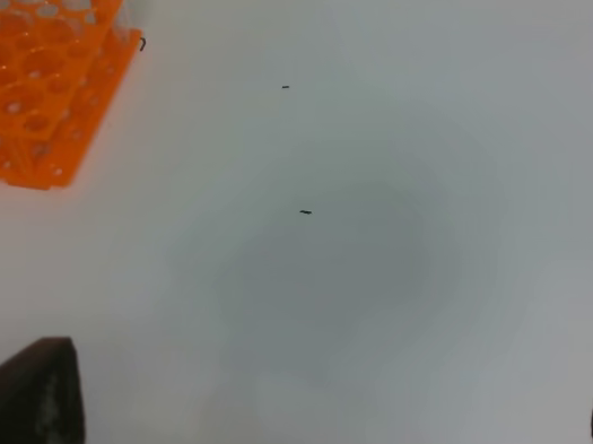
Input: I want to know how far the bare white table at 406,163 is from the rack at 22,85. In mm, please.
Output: 266 mm
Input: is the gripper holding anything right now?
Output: nothing that can be seen
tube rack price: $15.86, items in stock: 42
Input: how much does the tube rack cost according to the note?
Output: $15.86
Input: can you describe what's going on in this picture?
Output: it's a view of a mostly empty, pale tabletop with a few small dark marks on it. an orange rack with round holes is partly visible in the top left corner. a dark, blurry shape, probably part of the gripper, pokes in at the bottom left.
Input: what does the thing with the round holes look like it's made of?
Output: it looks like it's made of plastic.
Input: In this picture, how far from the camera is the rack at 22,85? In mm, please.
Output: 466 mm
